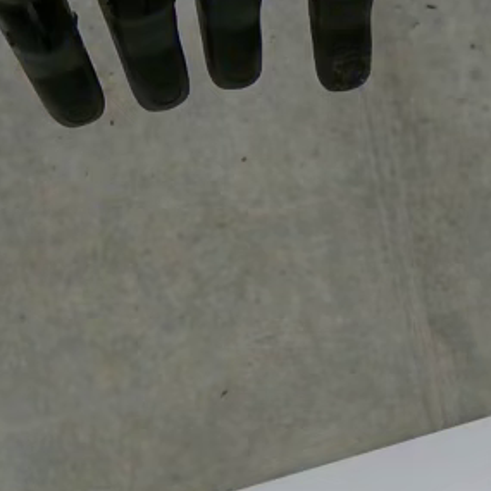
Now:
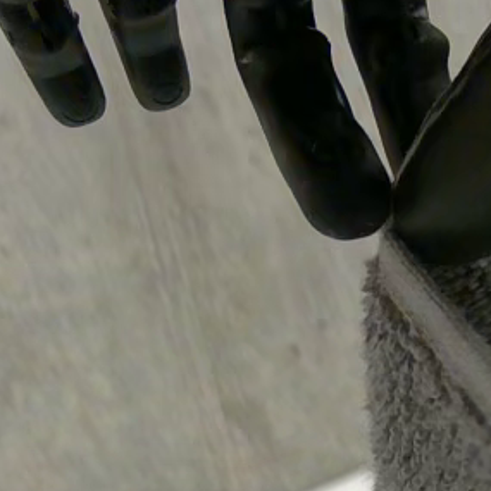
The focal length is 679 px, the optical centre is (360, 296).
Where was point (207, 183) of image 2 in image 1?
[429, 99]
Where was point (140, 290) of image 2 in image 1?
[360, 201]
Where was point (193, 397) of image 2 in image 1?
[402, 307]
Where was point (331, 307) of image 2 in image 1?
out of view
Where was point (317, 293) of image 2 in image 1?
out of view
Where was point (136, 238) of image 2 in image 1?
[360, 151]
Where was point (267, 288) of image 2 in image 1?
[480, 207]
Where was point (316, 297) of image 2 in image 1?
out of view
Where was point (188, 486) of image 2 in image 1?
[392, 390]
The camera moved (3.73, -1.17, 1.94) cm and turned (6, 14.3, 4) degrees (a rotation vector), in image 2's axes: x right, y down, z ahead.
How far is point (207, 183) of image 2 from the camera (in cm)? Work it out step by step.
Same point in image 1: (429, 99)
Lens distortion: small
With the camera's turn undone = (429, 99) rotated by (-6, -14.3, -4) degrees = (248, 175)
Parallax in x = 248 - 207 = 41 px
Pixels from centre = 248 - 360 = -112 px
Depth = (focal length × move right - pixels from centre × move ahead) / parallax = (679 × 3.73 - (-112) × 1.94) / 41 = (2532.67 - (-217.28)) / 41 = 2749.95 / 41 = 67.1 cm
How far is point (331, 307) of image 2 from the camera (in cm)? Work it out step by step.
Same point in image 1: out of view, so can't triangulate
Depth by eye ≈ 72.6 cm
